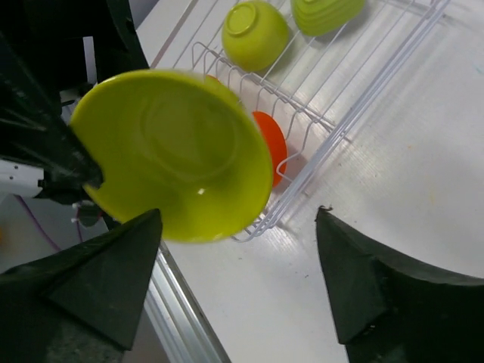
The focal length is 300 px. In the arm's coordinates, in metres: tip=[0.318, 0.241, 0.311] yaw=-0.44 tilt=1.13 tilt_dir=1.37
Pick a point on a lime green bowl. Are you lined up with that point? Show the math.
Lime green bowl: pixel (174, 143)
Where the gripper would land, going straight down: (343, 230)
Offset right in the picture: about -0.056 m
Offset up in the picture: about 0.051 m
Picture right, in the arm's axes = (cos(yaw), sin(yaw)) = (cos(-0.44), sin(-0.44)) = (0.905, -0.426)
Picture up, in the arm's axes = (-sin(yaw), cos(yaw)) = (0.426, 0.905)
Move = offset right * picture right + offset up * picture up = -0.056 * (0.905, -0.426) + 0.051 * (0.426, 0.905) = (-0.029, 0.070) m
New position = tip + move = (0.318, 0.241) + (-0.029, 0.070) = (0.289, 0.311) m
Length of the move = sqrt((-0.029)^2 + 0.070^2) = 0.076 m
Lined up (within 0.02 m)? 0.076 >= 0.02, so no
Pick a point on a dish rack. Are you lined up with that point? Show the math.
Dish rack: pixel (325, 79)
Where the gripper would land, going straight down: (343, 230)
Offset right in the picture: about -0.013 m
Offset up in the picture: about 0.228 m
Picture right, in the arm's axes = (cos(yaw), sin(yaw)) = (cos(-0.44), sin(-0.44)) = (0.905, -0.426)
Picture up, in the arm's axes = (-sin(yaw), cos(yaw)) = (0.426, 0.905)
Move = offset right * picture right + offset up * picture up = -0.013 * (0.905, -0.426) + 0.228 * (0.426, 0.905) = (0.085, 0.212) m
New position = tip + move = (0.318, 0.241) + (0.085, 0.212) = (0.403, 0.453) m
Length of the move = sqrt(0.085^2 + 0.212^2) = 0.228 m
Lined up (within 0.02 m)? 0.228 >= 0.02, so no
